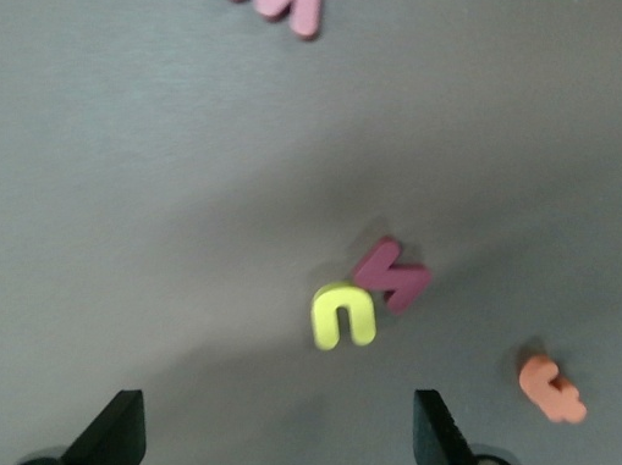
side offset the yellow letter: Right by 2.1 cm
